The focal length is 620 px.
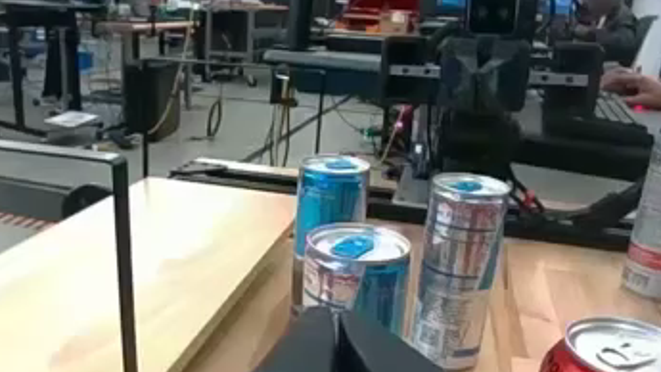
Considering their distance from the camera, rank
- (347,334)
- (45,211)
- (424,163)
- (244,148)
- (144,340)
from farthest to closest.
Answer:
1. (244,148)
2. (45,211)
3. (424,163)
4. (144,340)
5. (347,334)

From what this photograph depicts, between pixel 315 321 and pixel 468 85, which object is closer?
pixel 315 321

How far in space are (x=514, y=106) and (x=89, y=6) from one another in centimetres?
422.8

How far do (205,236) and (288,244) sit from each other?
0.120 meters

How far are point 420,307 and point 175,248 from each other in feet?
0.693

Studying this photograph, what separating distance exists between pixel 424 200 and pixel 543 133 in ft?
1.178

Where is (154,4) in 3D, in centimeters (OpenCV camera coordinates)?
(-141.5, -144.4, 495.2)

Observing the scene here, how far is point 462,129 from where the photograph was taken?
70.8 centimetres

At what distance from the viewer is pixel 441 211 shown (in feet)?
1.363

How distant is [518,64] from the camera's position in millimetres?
531

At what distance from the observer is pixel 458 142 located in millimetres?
720

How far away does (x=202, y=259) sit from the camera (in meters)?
0.492

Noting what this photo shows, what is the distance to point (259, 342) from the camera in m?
0.464

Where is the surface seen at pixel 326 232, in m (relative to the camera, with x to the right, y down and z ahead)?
(-0.002, 0.025, 0.321)

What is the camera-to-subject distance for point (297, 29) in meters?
1.251

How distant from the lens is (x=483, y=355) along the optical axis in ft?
1.552

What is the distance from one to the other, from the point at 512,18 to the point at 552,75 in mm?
61

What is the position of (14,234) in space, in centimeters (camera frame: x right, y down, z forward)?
(-143.9, 22.0, 270.1)

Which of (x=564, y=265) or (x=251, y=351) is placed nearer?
(x=251, y=351)

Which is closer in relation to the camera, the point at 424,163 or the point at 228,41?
the point at 424,163

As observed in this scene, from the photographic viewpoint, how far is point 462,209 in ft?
1.332

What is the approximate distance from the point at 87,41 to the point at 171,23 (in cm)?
77.4

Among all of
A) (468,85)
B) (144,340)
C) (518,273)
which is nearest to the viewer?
(144,340)
